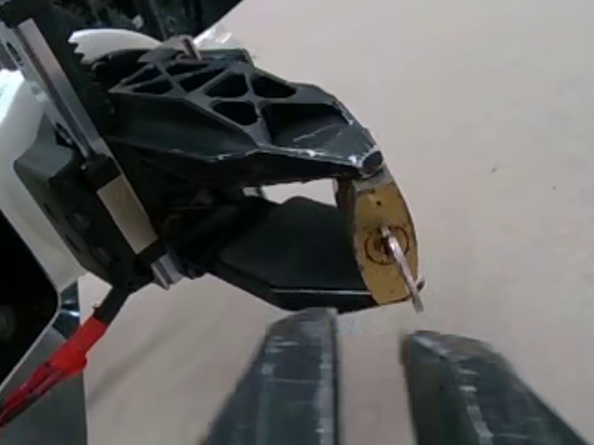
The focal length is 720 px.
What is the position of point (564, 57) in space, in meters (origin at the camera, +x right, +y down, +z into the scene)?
(0.124, -0.076, 0.341)

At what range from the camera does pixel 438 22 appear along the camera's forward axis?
0.434 m

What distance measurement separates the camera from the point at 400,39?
0.444 meters

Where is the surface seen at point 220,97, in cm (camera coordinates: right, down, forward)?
(-1.6, -2.6, 15.9)

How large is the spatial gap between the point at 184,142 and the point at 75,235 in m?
0.052

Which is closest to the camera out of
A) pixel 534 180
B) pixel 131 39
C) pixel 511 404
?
pixel 511 404

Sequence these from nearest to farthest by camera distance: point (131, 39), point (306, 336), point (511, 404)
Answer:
point (511, 404) < point (306, 336) < point (131, 39)

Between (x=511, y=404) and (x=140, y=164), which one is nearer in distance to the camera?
(x=511, y=404)

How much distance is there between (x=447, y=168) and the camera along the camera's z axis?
32.5 centimetres

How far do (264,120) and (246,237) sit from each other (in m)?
0.045

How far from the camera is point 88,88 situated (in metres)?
0.170

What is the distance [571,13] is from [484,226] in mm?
146

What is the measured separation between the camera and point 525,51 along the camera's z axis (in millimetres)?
361

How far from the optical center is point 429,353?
0.279ft

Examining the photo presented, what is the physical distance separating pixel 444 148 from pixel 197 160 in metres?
0.206

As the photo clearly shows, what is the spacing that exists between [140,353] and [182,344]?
1.07 inches

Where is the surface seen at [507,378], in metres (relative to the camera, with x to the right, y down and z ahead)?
(0.024, 0.018, 0.079)

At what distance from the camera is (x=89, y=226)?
0.610 feet

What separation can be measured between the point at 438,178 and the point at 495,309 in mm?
87

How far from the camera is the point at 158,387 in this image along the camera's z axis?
324 mm

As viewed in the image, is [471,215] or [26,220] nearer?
[26,220]

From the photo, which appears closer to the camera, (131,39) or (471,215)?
(131,39)

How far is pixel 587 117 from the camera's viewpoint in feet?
0.988
